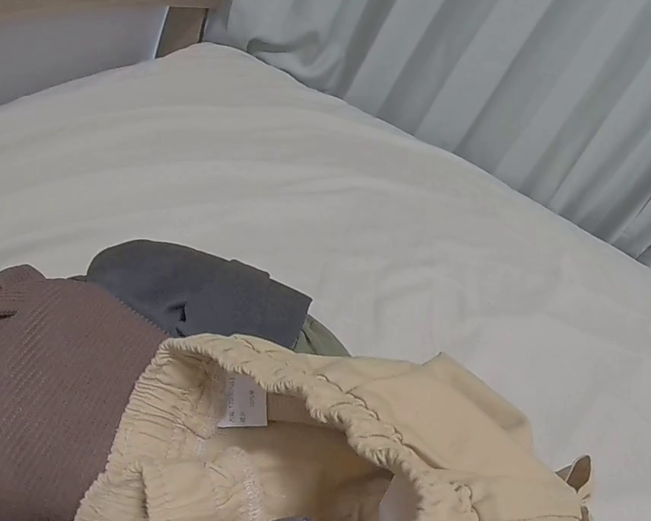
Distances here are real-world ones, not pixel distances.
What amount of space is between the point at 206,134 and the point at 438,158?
577mm

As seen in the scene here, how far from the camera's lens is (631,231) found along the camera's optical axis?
1.04 metres

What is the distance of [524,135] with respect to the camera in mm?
1008

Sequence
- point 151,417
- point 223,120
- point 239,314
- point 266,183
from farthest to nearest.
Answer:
1. point 223,120
2. point 266,183
3. point 239,314
4. point 151,417

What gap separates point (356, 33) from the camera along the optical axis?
98.8cm

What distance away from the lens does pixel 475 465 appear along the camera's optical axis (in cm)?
11.9

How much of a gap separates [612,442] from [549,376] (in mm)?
102

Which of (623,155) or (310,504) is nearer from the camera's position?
(310,504)

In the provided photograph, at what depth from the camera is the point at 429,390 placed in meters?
0.15

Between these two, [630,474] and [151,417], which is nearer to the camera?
[151,417]

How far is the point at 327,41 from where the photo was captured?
100.1 centimetres

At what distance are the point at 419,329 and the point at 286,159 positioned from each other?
32.5 centimetres

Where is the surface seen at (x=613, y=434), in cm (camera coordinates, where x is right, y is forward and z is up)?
(29.1, 31.2, -18.3)

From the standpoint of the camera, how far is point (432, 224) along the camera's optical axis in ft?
1.91

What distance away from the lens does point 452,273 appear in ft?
1.57

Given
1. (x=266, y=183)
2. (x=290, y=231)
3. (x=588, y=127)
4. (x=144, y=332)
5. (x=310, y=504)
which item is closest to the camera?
(x=310, y=504)

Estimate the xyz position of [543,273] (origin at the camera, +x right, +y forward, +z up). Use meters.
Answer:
(0.360, 0.598, -0.015)

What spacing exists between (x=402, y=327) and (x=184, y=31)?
98.4 centimetres

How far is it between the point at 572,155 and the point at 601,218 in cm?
26.7

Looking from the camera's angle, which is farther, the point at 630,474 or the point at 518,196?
the point at 518,196

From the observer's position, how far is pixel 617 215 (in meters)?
1.06

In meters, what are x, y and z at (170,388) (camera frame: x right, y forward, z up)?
(-0.068, 0.169, -0.051)

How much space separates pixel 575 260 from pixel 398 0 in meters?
0.76
